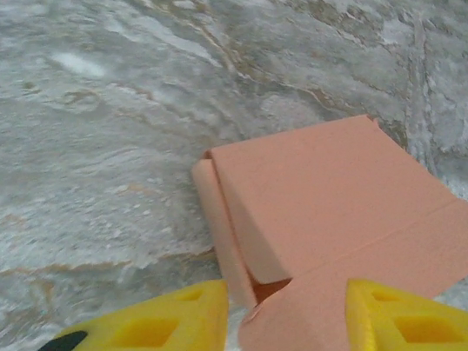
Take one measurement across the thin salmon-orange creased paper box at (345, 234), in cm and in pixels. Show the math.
Physical size ~ 17.2 cm
Opposite edges: (221, 269), (464, 201)
Apparent size = sqrt((464 - 221)**2 + (269 - 201)**2) = 252 px
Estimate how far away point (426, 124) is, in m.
0.38
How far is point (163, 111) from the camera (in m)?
0.25
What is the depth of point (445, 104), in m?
0.40
